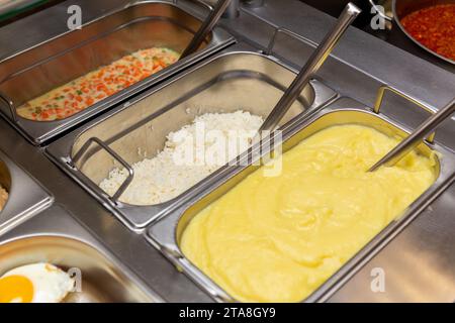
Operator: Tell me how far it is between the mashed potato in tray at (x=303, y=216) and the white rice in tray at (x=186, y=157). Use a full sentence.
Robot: The direct distance between the mashed potato in tray at (x=303, y=216) and the white rice in tray at (x=186, y=157) works out to 20.1cm.
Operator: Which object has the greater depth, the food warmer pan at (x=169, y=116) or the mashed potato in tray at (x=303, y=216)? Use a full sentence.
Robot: Between the food warmer pan at (x=169, y=116) and the mashed potato in tray at (x=303, y=216), the object deeper in the scene is the food warmer pan.
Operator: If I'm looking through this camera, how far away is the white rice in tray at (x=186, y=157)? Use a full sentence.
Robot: The distance between the camera and the white rice in tray at (x=186, y=157) comes out to 102.4cm.
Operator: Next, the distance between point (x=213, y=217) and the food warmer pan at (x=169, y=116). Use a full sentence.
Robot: Point (x=213, y=217) and the food warmer pan at (x=169, y=116) sit about 19.6cm from each other.
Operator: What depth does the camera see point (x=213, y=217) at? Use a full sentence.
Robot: The distance from the camera to point (x=213, y=217) is 88.3cm.
